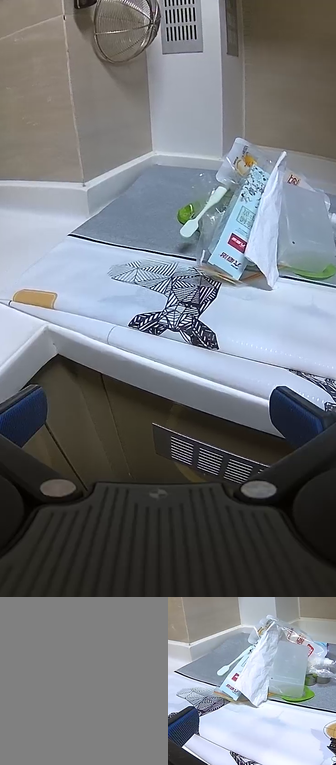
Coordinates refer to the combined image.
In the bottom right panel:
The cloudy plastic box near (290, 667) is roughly 0.059 metres across.
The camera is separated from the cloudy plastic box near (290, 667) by 0.387 metres.
